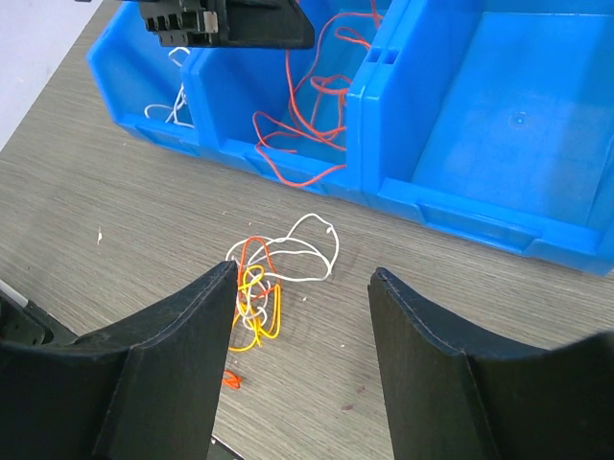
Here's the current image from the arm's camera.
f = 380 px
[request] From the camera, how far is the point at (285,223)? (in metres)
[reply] around 0.341 m
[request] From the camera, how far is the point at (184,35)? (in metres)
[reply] around 0.206 m
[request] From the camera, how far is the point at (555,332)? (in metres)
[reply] around 0.237 m
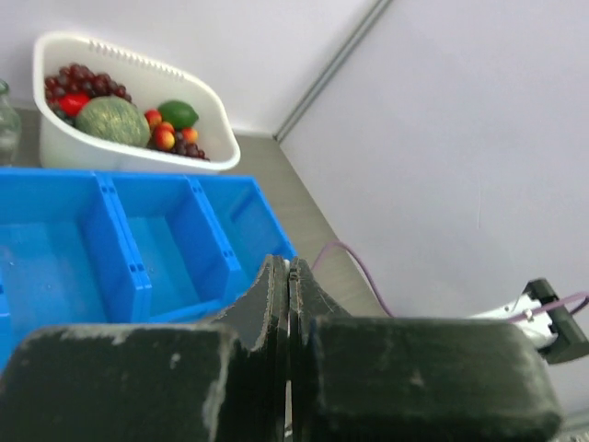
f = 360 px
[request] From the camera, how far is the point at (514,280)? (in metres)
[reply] around 0.782 m
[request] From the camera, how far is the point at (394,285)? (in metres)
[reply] around 0.964 m
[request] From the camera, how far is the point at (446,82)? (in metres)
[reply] around 0.844 m
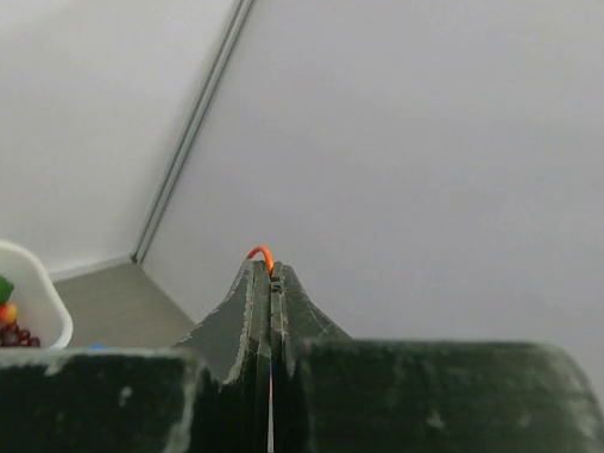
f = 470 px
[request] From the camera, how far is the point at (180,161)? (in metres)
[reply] around 1.080 m
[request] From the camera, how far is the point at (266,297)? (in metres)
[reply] around 0.108 m
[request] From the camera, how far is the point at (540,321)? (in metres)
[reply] around 0.771 m
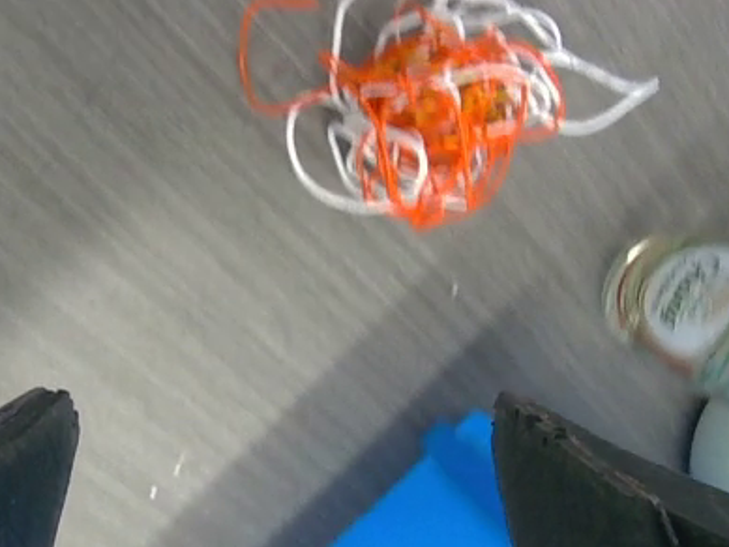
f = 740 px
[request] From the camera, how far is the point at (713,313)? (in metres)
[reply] around 0.299 m
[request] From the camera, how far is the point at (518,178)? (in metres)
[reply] around 0.334 m
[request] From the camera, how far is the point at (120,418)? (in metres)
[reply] around 0.294 m
